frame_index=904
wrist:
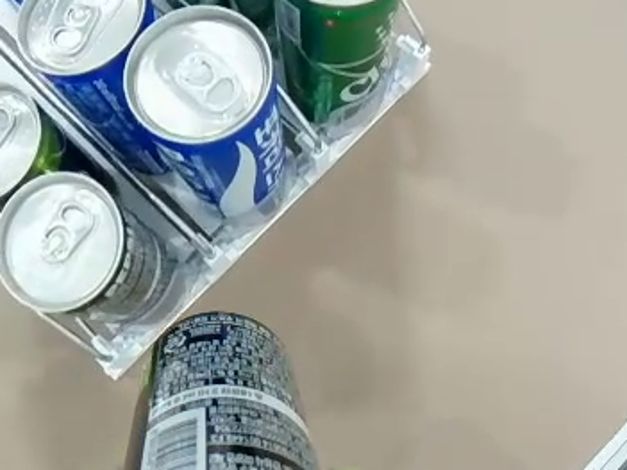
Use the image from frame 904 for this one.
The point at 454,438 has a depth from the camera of 33.1 cm.
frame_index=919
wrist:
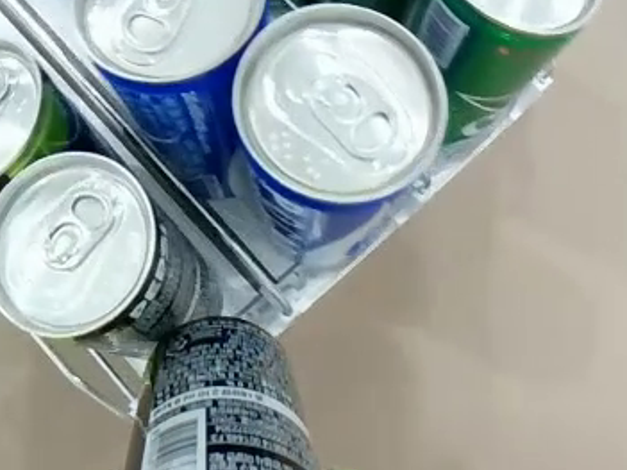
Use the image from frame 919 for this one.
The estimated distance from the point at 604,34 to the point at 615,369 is 17.7 cm.
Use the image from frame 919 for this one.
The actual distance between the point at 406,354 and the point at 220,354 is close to 13.5 cm.
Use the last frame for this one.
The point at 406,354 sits 28.9 cm from the camera.
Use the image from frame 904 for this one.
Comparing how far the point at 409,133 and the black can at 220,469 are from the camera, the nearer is the black can at 220,469.
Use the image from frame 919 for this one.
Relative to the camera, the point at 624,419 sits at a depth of 28.9 cm.
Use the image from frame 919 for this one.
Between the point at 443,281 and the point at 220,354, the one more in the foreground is the point at 220,354.
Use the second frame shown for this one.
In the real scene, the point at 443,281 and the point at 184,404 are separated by 17.3 cm, point to point.
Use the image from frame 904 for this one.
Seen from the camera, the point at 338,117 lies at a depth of 32.4 cm.
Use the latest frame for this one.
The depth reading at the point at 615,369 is 29.2 cm.
